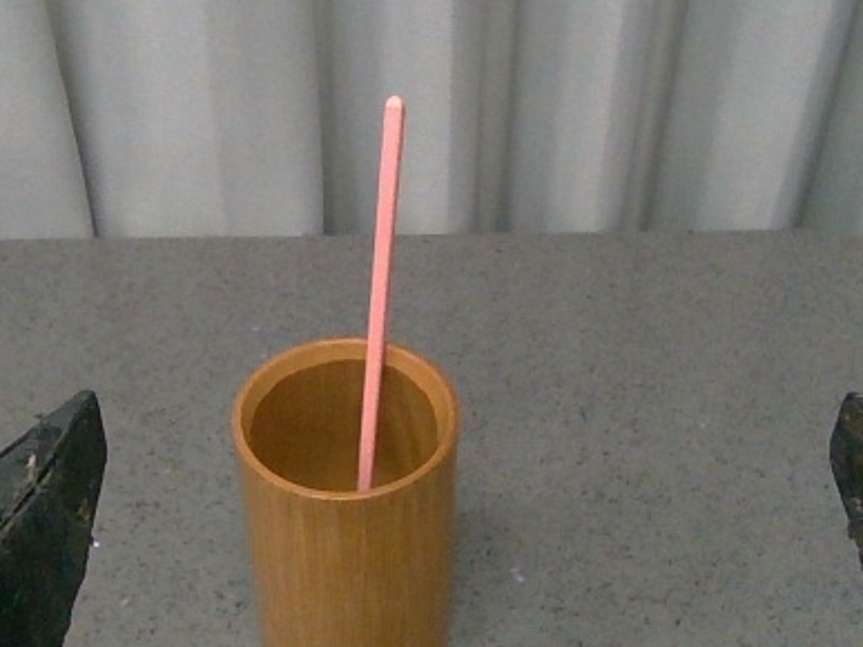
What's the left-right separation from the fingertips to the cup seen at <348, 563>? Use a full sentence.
The off-center distance of the cup seen at <348, 563> from the gripper centerline is 1.8 cm to the left.
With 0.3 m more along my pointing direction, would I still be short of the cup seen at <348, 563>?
no
